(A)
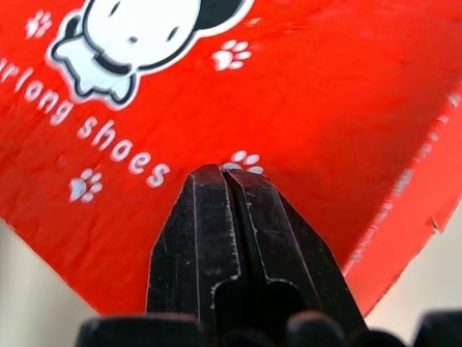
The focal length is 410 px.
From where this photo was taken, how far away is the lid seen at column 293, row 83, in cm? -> 11
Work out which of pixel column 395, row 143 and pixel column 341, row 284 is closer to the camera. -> pixel column 341, row 284
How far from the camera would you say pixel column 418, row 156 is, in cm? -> 10
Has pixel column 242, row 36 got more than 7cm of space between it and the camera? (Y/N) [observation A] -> Y
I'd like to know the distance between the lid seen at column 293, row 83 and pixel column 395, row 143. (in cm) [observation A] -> 3
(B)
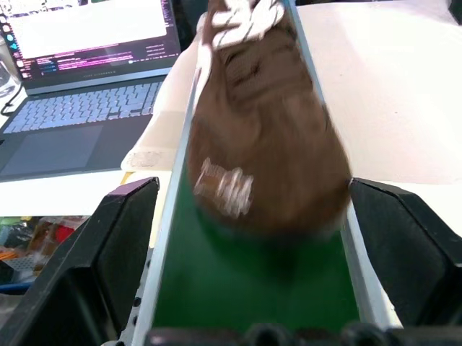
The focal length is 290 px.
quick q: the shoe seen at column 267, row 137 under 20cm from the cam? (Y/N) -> Y
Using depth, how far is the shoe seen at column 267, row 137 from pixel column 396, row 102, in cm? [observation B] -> 21
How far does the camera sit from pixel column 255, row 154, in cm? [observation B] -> 11
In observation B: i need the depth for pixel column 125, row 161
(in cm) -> 25
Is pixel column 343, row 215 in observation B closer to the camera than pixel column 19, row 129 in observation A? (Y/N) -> Y
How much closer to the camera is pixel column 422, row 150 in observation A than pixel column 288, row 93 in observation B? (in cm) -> 2
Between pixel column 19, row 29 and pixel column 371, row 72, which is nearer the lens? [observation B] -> pixel column 371, row 72
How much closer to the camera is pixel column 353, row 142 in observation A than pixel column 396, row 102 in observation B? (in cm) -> 16
